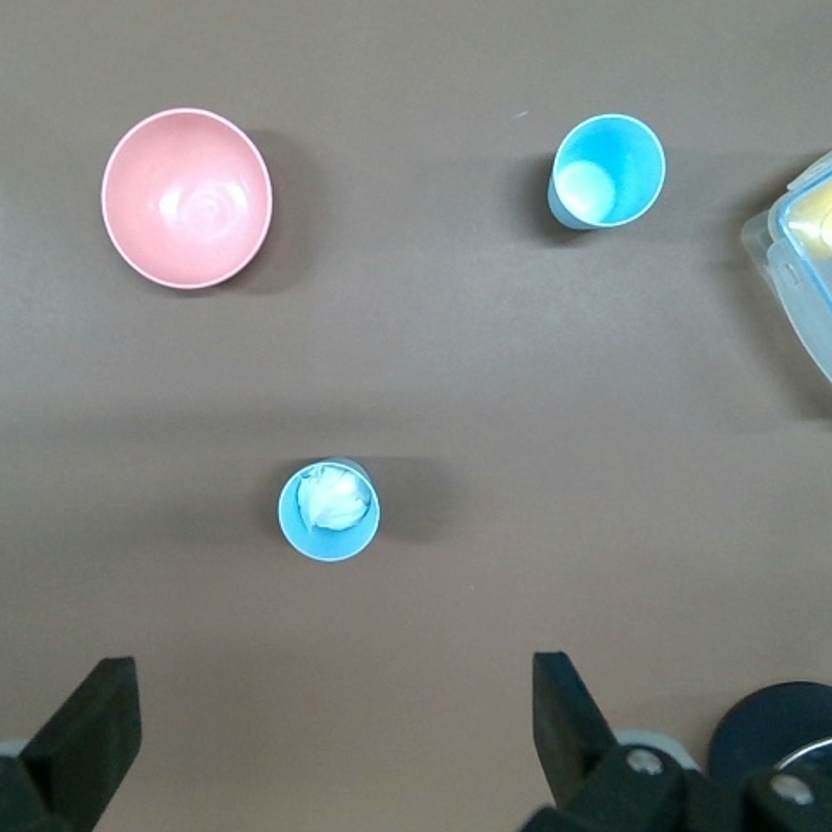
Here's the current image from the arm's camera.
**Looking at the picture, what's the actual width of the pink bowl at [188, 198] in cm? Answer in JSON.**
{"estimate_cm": 13.1}

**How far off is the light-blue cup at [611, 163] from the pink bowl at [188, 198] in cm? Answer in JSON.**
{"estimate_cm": 34.2}

